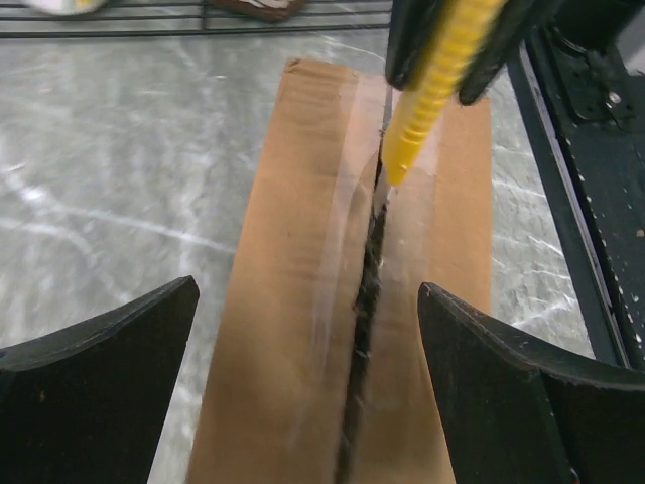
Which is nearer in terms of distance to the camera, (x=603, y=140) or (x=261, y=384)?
(x=261, y=384)

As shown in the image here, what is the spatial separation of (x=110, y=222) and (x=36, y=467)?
275 mm

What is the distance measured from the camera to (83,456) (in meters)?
0.08

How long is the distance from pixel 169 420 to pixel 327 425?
0.570 feet

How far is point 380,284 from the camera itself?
166mm

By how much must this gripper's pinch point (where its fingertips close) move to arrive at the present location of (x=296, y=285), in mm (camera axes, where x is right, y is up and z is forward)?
(-4, 0, 16)

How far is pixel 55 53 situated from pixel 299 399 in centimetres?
39.4

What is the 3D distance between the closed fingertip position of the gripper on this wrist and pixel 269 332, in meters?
0.03

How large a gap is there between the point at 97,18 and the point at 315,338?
0.39 meters

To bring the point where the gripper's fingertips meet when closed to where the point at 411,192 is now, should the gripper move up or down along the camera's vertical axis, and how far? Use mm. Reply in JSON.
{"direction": "up", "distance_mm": 42}

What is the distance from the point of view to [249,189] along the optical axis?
33.1 centimetres

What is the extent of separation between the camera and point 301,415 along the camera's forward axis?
0.15 m

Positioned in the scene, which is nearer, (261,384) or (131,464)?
(131,464)

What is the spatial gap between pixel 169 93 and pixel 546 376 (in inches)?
14.70

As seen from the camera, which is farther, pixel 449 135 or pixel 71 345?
pixel 449 135

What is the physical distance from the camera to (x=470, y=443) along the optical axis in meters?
0.10

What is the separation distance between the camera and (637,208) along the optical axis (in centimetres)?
34.7

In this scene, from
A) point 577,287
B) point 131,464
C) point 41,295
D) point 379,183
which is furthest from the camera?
point 577,287

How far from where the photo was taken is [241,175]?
334 mm

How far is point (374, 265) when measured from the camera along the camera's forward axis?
0.17 m

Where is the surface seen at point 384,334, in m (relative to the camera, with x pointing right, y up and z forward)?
(0.026, -0.036, 0.160)

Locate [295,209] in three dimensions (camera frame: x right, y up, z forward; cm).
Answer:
(-1.1, 1.6, 17.7)

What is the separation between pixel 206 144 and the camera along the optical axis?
341 millimetres

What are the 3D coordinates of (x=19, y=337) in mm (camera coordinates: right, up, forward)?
(-219, -67, 283)

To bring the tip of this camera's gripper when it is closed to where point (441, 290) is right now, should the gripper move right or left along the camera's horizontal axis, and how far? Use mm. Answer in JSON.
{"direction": "right", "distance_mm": 47}

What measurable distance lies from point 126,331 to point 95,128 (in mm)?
307

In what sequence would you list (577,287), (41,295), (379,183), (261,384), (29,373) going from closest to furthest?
(29,373) < (261,384) < (379,183) < (41,295) < (577,287)
